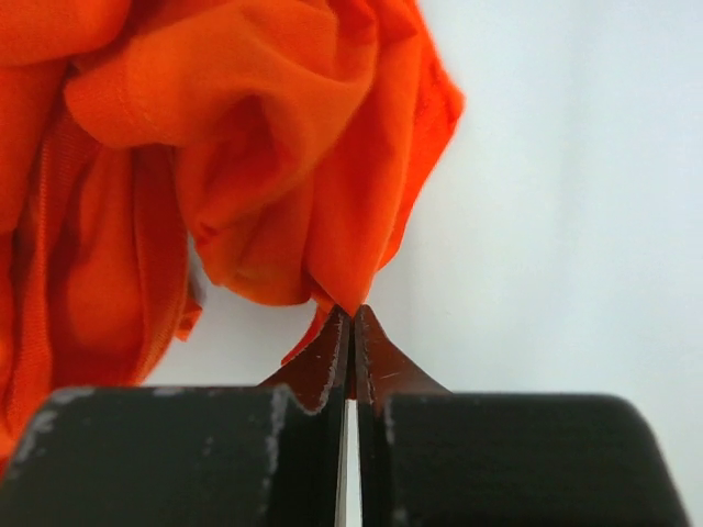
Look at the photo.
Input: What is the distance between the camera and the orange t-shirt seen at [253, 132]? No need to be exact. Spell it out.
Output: twelve centimetres
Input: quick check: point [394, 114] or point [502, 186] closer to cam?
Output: point [394, 114]
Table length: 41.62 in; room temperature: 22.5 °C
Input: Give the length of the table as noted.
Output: 41.62 in
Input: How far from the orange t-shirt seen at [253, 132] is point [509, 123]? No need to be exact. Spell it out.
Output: twelve centimetres
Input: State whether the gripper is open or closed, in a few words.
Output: The gripper is closed.
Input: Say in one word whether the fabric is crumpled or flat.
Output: Crumpled
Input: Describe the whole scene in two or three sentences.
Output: A bunched-up piece of bright orange fabric fills the upper left of the view, lying over a plain white surface. The dark jaws of a gripper come in from the bottom, with their tips meeting at the lower edge of the fabric. The right side of the view is mostly empty white surface.
